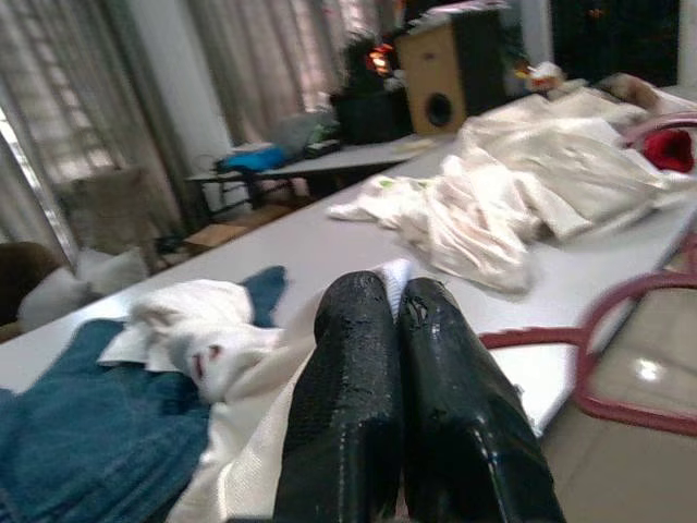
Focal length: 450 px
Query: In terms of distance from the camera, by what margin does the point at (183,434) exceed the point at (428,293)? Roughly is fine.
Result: 193 mm
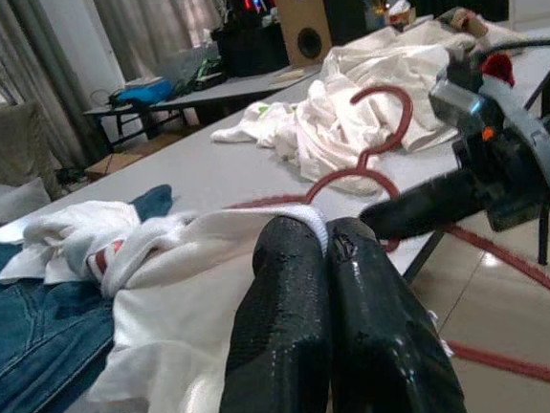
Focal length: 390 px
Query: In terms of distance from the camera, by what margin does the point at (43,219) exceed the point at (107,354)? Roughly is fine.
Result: 178 mm
